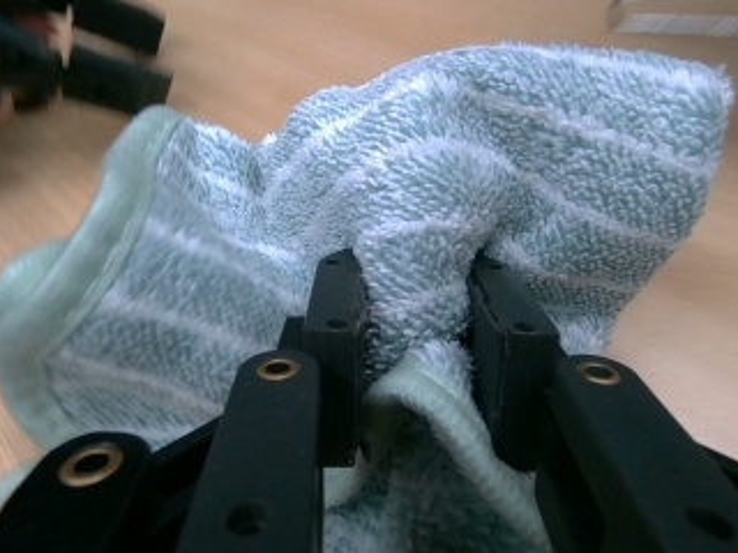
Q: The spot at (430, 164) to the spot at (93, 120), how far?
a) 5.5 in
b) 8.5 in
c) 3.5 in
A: b
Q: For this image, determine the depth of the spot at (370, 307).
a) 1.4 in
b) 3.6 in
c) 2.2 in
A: b
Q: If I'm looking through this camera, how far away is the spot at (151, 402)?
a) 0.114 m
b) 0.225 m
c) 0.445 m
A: a
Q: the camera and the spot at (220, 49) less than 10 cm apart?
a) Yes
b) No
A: b
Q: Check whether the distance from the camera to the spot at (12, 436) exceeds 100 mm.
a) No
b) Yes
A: b
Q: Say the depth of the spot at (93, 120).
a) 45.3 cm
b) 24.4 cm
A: b
